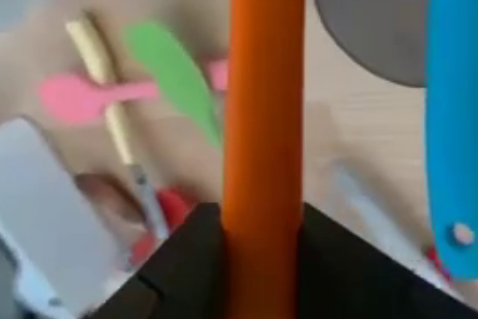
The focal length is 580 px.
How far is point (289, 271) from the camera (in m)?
0.090
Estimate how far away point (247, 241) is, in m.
0.089
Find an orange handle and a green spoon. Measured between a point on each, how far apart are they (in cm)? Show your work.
Orange handle: at (256, 94), depth ≈ 9.1 cm
Green spoon: at (158, 51), depth ≈ 31.9 cm
Difference in the image plane ≈ 4.7 cm
Depth difference = 31.9 − 9.1 = 22.8 cm
Straight-line distance = √(difference in the image plane² + depth difference²) = √(4.7² + 22.8²) = 23.3 cm
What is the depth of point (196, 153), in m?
0.395
